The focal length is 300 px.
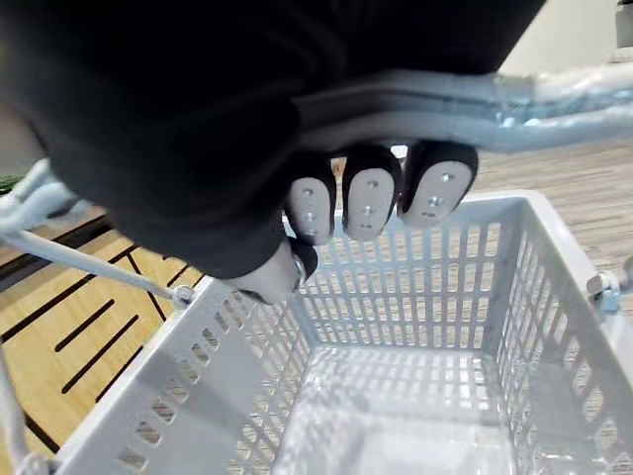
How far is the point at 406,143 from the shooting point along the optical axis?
0.074 meters

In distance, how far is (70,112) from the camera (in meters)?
0.043

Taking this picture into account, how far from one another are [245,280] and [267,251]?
0.53 inches

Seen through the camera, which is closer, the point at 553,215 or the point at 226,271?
the point at 226,271

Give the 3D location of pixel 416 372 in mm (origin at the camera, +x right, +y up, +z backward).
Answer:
(125, -143, -346)

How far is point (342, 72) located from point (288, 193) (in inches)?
1.16

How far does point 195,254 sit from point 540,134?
0.266 feet

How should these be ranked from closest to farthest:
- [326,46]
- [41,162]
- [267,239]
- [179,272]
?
1. [326,46]
2. [267,239]
3. [41,162]
4. [179,272]

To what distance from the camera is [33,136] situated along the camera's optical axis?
0.096 m

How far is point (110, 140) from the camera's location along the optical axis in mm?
47

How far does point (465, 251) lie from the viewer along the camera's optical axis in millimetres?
274

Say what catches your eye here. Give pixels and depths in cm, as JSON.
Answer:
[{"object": "pale grey basket handle", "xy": [534, 94], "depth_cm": 5.9}]

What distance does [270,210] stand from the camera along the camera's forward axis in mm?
71

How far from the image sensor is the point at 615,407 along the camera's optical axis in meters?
0.101

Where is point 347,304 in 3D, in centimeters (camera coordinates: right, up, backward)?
(4.7, -6.6, -36.0)

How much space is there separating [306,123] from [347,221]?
36 millimetres

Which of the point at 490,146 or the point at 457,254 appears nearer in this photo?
the point at 490,146

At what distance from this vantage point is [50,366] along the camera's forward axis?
72.9 centimetres
